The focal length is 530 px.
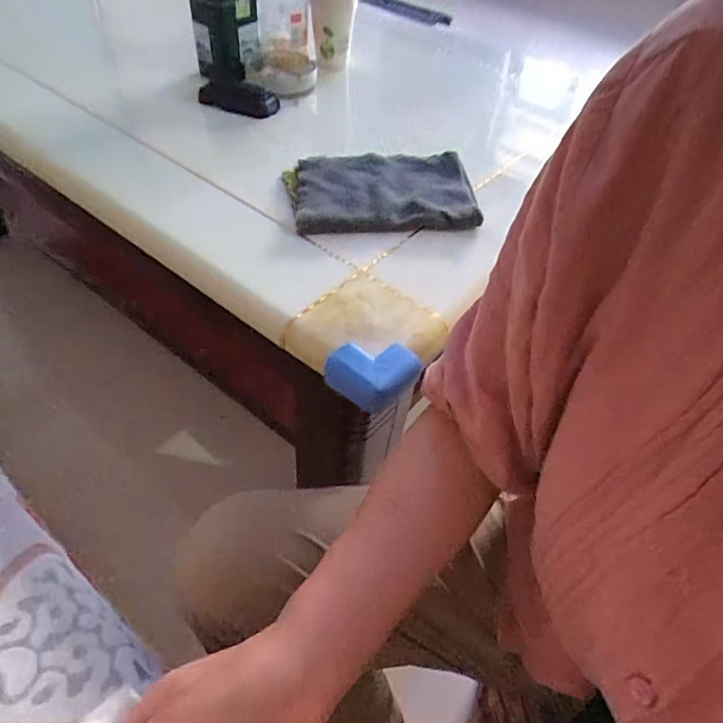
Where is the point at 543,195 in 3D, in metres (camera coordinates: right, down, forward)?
(0.085, -0.077, 0.247)

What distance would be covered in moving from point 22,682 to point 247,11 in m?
0.886

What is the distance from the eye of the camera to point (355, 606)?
32.5cm

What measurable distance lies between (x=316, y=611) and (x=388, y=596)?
0.162 feet

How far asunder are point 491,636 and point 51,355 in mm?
1325

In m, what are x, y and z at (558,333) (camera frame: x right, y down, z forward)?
(0.094, -0.013, 0.253)

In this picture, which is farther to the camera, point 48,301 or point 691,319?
point 48,301

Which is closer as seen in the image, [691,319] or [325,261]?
[691,319]

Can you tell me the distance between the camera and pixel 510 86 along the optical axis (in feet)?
7.307

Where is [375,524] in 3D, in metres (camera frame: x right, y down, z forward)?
(0.009, 0.109, 0.352)

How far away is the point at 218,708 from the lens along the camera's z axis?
0.913 feet

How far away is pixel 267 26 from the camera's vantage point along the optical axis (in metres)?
0.809

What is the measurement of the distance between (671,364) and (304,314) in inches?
13.08

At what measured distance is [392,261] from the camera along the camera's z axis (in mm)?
547

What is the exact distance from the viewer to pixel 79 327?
1349mm

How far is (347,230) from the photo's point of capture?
0.577m

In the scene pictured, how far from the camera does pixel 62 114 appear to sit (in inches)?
28.89

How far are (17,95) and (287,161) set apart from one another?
398 mm

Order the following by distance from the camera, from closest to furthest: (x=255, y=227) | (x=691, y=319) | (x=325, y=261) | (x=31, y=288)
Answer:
1. (x=691, y=319)
2. (x=325, y=261)
3. (x=255, y=227)
4. (x=31, y=288)

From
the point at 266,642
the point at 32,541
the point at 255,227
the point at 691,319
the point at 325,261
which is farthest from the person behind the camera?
the point at 255,227

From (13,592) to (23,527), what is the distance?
0.070 meters

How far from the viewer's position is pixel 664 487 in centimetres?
22.6
